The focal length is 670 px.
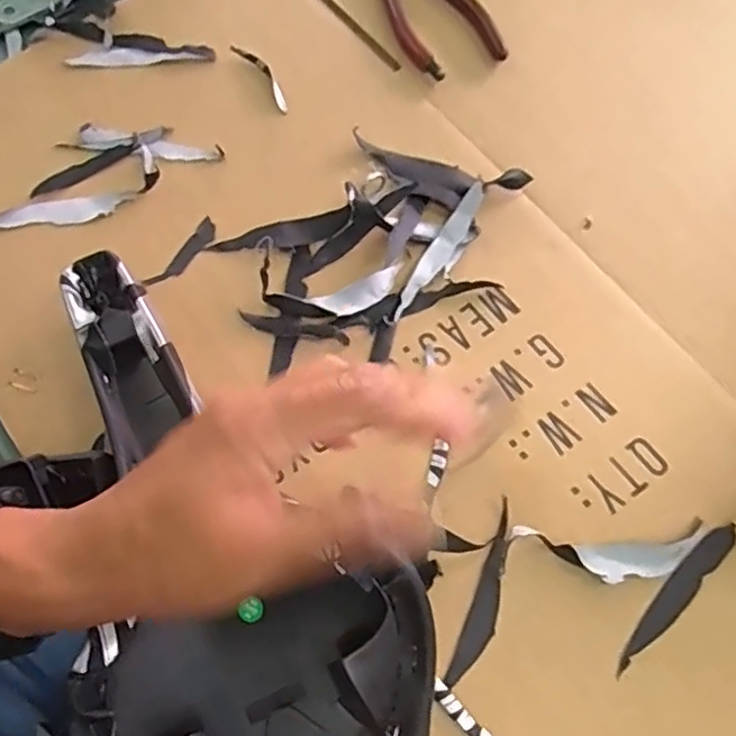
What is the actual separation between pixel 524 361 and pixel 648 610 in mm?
126

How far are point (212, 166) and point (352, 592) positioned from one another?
0.246 metres

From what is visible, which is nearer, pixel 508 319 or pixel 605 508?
pixel 605 508

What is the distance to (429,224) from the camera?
368mm

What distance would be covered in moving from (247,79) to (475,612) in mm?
319

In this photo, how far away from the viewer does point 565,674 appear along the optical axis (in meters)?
0.285

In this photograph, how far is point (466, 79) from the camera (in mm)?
412

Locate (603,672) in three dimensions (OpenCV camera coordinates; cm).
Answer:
(9.9, 12.9, 28.6)

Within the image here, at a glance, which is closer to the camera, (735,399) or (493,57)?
(735,399)

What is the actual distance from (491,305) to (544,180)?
3.32 inches

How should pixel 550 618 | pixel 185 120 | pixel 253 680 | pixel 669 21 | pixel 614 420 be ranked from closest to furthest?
pixel 253 680 → pixel 550 618 → pixel 614 420 → pixel 185 120 → pixel 669 21

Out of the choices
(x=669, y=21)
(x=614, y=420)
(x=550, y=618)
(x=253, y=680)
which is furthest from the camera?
(x=669, y=21)

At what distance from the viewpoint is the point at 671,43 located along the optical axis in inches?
16.92

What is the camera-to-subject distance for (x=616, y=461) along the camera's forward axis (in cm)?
32.6

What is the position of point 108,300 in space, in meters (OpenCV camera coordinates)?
(-0.126, -0.032, 0.315)

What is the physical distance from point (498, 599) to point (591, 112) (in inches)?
11.05

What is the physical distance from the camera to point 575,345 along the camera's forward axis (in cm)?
34.8

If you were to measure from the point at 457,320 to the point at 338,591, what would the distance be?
0.152 meters

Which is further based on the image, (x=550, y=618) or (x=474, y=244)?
(x=474, y=244)

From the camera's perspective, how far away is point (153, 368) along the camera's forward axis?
0.307 metres

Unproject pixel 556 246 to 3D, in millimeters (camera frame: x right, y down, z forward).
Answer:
(99, -63, 371)

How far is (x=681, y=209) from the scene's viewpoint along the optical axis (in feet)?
1.273

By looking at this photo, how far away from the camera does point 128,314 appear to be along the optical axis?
0.310m
